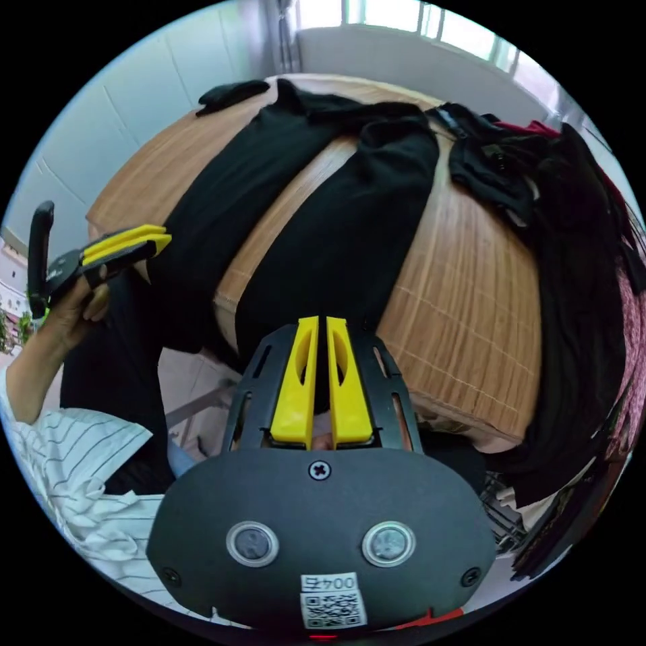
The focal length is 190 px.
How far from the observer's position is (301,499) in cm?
3.7

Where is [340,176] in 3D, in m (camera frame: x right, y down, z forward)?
(0.027, -0.236, 0.252)

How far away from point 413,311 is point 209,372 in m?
0.95

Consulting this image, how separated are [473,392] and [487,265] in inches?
8.50

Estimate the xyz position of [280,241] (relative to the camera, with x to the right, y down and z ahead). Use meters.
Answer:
(-0.053, -0.102, 0.221)

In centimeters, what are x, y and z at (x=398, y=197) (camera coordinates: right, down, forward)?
(11.3, -19.1, 23.9)

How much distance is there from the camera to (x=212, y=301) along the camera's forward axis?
227 mm

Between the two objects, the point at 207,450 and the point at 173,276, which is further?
the point at 207,450

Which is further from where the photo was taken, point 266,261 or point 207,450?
point 207,450

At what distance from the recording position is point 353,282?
210 millimetres

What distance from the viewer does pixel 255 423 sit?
62 millimetres

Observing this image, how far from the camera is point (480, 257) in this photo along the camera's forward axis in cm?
24.8

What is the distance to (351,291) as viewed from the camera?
0.680ft

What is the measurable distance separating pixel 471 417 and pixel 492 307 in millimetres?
169

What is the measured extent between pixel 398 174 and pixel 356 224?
0.15 meters

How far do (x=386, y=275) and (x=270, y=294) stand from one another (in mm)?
138

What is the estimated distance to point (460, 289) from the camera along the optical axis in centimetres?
23.0

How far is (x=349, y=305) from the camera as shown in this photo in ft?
0.67

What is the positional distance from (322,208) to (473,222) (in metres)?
0.30

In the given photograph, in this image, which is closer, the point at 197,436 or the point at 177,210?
the point at 177,210

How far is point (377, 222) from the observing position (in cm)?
22.8
